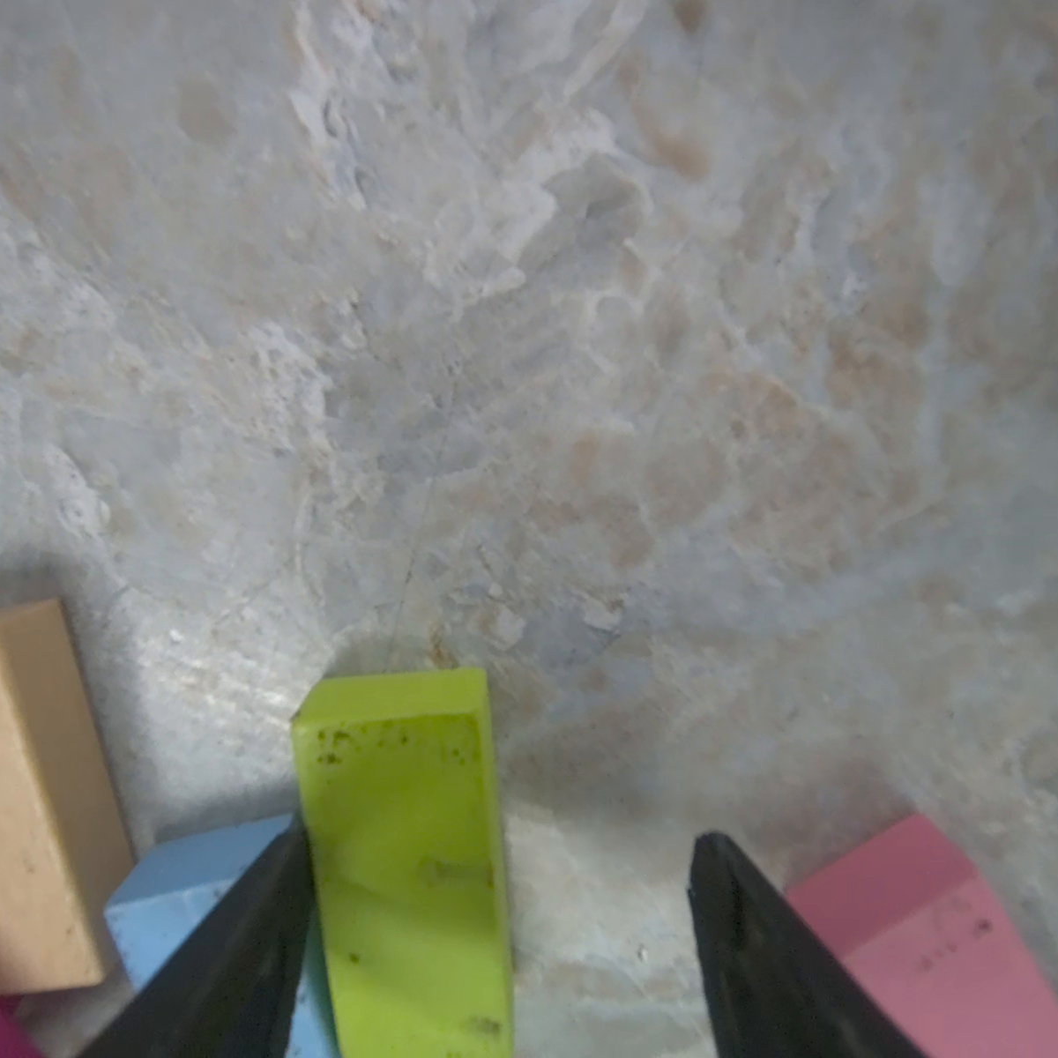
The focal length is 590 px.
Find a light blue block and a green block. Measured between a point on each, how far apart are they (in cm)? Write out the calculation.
Light blue block: pixel (188, 872), depth ≈ 10.2 cm
Green block: pixel (393, 736), depth ≈ 8.7 cm
Difference across the image ≈ 4.6 cm
Depth difference = 10.2 − 8.7 = 1.5 cm
Distance = √(difference across the image² + depth difference²) = √(4.6² + 1.5²) = 4.8 cm
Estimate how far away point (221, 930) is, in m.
0.072
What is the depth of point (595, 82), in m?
0.090
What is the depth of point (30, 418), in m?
0.099
